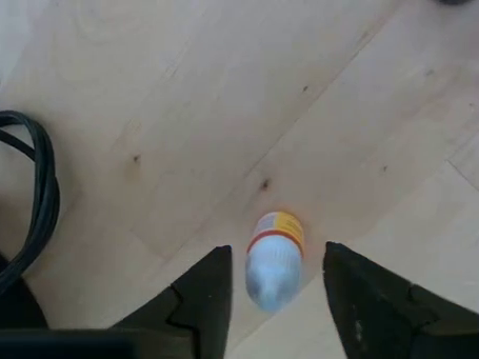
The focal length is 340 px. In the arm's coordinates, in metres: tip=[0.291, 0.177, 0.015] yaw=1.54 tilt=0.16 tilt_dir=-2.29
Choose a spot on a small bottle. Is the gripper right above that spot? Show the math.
Small bottle: pixel (277, 242)
Going straight down, the gripper lands at: (275, 252)
Error right in the picture ≈ 0.001 m
Error up in the picture ≈ 0.007 m
Picture right, in the arm's axes = (cos(yaw), sin(yaw)) = (cos(1.54), sin(1.54)) = (0.031, 1.000)
Picture up, in the arm's axes = (-sin(yaw), cos(yaw)) = (-1.000, 0.031)
Move = error right × picture right + error up × picture up = 0.001 × (0.031, 1.000) + 0.007 × (-1.000, 0.031) = (-0.007, 0.001) m
Target = tip + move = (0.291, 0.177) + (-0.007, 0.001) = (0.284, 0.178) m
Distance to move = √((-0.007)² + 0.001²) = 0.007 m
Lined up (within 0.02 m)? 0.007 < 0.02, so yes
